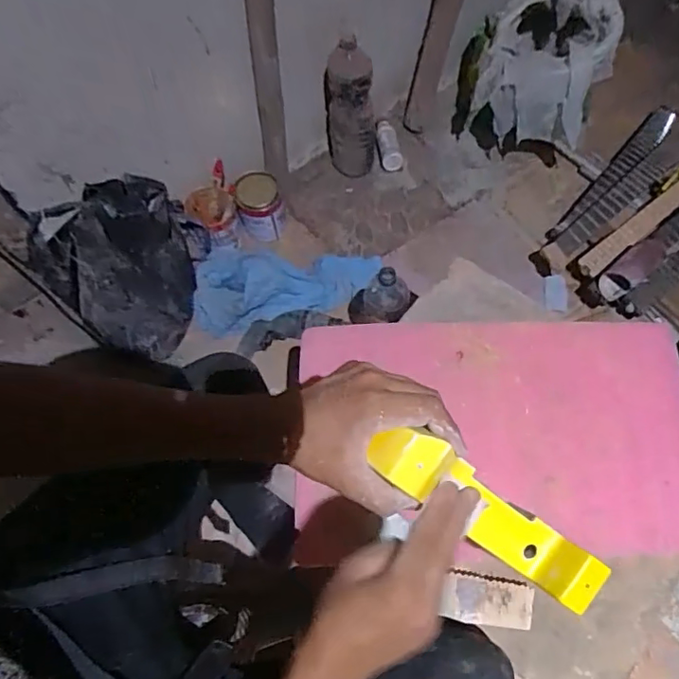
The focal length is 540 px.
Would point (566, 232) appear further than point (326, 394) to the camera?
Yes

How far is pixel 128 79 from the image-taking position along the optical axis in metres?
1.131

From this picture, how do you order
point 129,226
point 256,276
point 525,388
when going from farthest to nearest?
point 256,276 → point 129,226 → point 525,388

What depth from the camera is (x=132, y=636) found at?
464mm

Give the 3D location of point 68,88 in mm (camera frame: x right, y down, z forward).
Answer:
(-440, -401, 1088)

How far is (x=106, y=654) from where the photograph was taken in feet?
1.460

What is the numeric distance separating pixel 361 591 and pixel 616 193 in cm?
126.6

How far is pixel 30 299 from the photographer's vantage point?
134.1 cm

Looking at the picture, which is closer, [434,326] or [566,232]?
[434,326]

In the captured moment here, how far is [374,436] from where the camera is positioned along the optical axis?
0.357 meters

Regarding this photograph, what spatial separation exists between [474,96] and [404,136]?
257 mm

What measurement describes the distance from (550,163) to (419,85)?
390 millimetres

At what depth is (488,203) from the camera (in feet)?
4.530

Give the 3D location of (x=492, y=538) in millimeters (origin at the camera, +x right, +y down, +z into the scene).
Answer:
(119, 154, 380)

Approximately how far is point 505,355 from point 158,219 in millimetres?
731

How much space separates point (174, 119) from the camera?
1.203 metres

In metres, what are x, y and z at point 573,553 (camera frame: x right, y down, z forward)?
(0.179, 0.163, 0.365)

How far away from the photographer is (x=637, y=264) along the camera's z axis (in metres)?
1.138

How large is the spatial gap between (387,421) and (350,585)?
0.389ft

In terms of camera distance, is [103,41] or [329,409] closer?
[329,409]

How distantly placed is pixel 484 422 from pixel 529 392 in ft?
0.267

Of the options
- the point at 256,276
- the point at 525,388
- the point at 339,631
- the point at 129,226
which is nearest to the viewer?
the point at 339,631

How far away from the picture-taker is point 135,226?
1.085m
